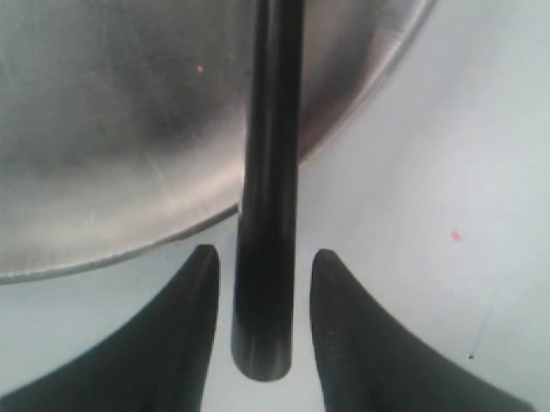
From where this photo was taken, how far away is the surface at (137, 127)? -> 0.123 meters
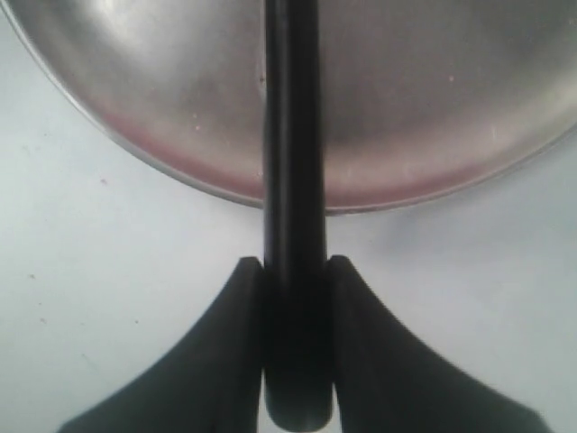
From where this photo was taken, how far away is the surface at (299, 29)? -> 0.111 meters
